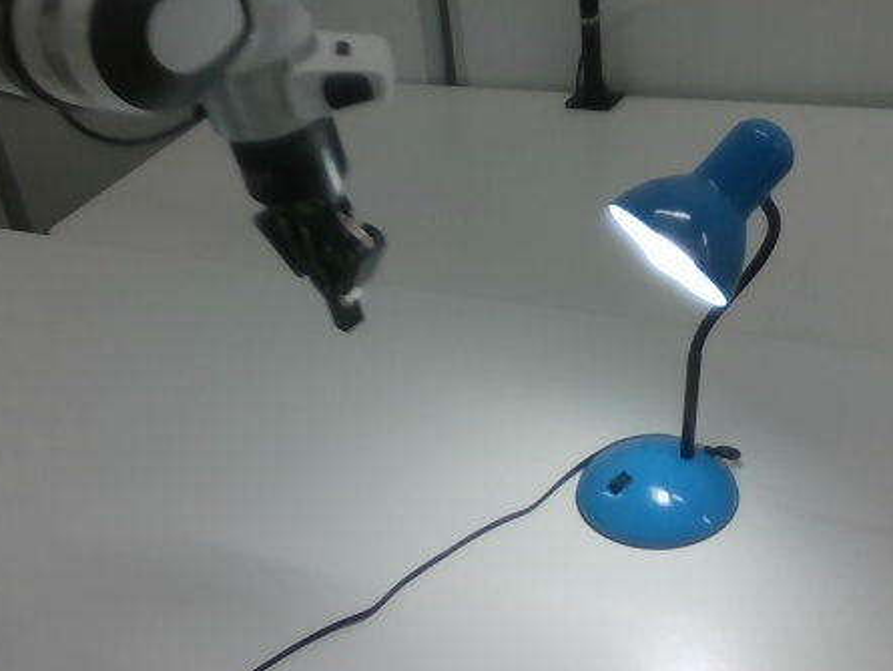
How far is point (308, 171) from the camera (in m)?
0.826
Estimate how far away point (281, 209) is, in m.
0.886
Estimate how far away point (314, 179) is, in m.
0.830
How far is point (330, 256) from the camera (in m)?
0.889
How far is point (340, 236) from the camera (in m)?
0.869
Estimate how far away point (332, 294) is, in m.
0.910
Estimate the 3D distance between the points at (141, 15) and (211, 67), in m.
0.058
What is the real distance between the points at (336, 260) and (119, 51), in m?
0.256
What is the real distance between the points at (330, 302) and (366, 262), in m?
0.065
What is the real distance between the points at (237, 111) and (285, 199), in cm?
7.3
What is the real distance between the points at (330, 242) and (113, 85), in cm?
21.8
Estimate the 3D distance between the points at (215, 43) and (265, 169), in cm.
12.3
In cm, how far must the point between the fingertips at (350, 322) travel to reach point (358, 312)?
1.7
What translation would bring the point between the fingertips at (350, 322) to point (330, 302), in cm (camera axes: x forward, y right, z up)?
-2.0, -1.4, 1.5
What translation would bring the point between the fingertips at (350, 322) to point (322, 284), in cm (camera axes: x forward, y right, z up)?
-2.7, -2.0, 2.8
